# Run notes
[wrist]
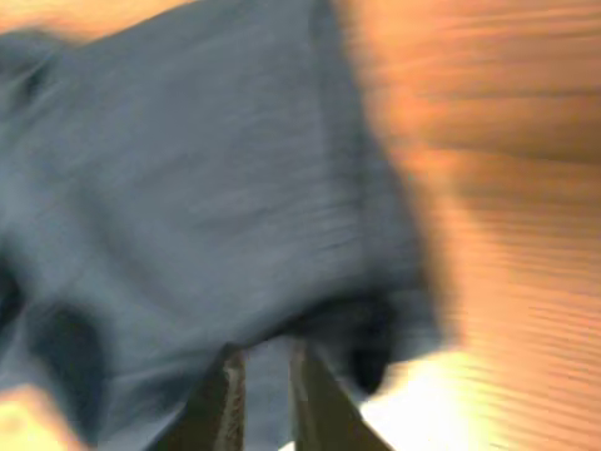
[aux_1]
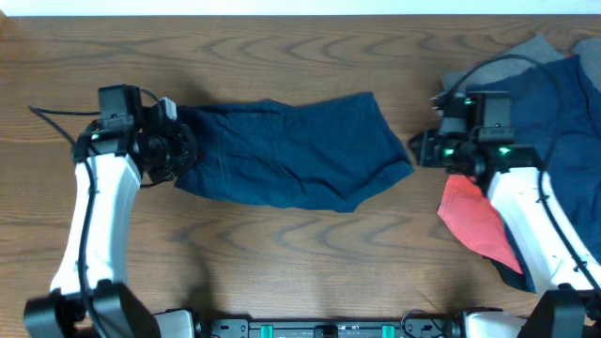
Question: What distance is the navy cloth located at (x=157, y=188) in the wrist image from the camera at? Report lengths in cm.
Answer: The z-distance from the camera to the navy cloth located at (x=157, y=188) in the wrist image is 26.1 cm.

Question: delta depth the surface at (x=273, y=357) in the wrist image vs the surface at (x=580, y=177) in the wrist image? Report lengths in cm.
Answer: With the surface at (x=580, y=177) in the wrist image set to zero depth, the surface at (x=273, y=357) in the wrist image sits at 3.8 cm.

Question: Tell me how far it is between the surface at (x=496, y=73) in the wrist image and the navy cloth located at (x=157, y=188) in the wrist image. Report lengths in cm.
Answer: The vector from the surface at (x=496, y=73) in the wrist image to the navy cloth located at (x=157, y=188) in the wrist image has a length of 20.2 cm.

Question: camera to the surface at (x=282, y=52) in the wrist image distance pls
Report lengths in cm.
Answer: Relative to the camera, the surface at (x=282, y=52) in the wrist image sits at a depth of 23.8 cm.

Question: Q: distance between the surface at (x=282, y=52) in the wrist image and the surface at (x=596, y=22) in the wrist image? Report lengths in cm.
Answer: Measured point to point, the surface at (x=282, y=52) in the wrist image and the surface at (x=596, y=22) in the wrist image are 14.9 cm apart.

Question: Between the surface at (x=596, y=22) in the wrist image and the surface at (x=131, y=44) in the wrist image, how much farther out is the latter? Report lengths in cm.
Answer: Taking the surface at (x=596, y=22) in the wrist image as the reference, the surface at (x=131, y=44) in the wrist image is farther away by 8.7 cm.

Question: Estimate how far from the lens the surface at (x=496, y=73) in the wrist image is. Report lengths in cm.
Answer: The depth of the surface at (x=496, y=73) in the wrist image is 20.1 cm.

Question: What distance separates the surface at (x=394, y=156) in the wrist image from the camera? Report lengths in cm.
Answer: The depth of the surface at (x=394, y=156) in the wrist image is 21.3 cm.

